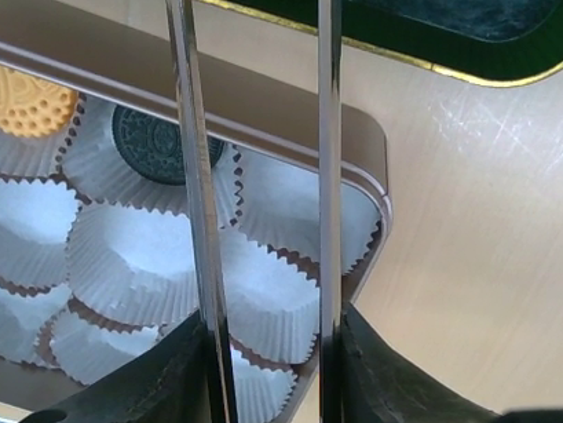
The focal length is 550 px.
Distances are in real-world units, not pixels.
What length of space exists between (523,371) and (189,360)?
0.789 feet

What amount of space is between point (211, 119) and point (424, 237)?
122 mm

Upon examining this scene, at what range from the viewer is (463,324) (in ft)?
0.894

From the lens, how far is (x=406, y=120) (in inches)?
8.73

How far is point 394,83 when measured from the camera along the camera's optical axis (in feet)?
0.706

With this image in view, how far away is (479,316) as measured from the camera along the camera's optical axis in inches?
10.56

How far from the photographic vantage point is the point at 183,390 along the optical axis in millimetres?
97

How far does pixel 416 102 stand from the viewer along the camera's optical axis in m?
0.218

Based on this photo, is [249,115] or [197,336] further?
[249,115]

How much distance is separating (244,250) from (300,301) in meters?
0.040

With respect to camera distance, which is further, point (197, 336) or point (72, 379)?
point (72, 379)

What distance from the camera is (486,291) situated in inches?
10.22

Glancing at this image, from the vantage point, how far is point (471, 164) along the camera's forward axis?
0.227 meters

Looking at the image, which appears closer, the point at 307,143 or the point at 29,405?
the point at 307,143

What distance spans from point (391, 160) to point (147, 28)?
0.112 m

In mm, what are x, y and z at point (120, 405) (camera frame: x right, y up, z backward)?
(-24, -29, -79)

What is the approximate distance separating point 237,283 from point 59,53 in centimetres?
13.6

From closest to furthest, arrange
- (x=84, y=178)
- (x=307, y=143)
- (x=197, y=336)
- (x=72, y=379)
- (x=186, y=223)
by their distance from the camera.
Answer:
(x=197, y=336) < (x=307, y=143) < (x=84, y=178) < (x=186, y=223) < (x=72, y=379)

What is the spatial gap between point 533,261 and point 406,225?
2.43 inches

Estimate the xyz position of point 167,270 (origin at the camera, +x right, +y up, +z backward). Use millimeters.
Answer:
(-58, -30, -276)

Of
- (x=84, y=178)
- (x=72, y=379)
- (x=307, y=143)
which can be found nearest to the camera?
(x=307, y=143)

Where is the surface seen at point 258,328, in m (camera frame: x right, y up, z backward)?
(-0.012, -0.059, -0.270)

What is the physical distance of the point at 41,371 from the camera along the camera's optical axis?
290 millimetres
